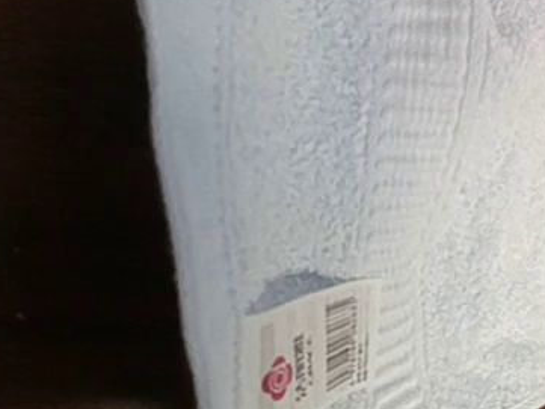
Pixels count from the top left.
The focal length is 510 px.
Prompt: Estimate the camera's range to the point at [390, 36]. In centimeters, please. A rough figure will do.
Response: Close to 12 centimeters.

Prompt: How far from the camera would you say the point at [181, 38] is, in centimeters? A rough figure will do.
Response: Somewhere near 10 centimeters.

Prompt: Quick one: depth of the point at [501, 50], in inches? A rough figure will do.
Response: I'd say 5 inches.

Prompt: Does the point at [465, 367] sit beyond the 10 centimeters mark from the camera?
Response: yep

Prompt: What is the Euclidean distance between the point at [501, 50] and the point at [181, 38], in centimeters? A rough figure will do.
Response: Roughly 9 centimeters in a straight line.

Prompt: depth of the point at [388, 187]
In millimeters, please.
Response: Maybe 130 millimeters.

